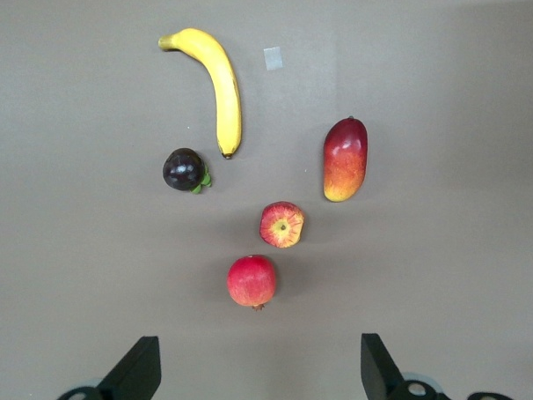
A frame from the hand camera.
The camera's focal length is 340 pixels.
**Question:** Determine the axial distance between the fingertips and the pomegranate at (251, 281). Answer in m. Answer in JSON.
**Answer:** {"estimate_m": 0.342}

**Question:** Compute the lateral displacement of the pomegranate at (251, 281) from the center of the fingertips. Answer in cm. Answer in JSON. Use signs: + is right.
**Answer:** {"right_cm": -3.9}

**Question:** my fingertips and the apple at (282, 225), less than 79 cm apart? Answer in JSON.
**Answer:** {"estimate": true}

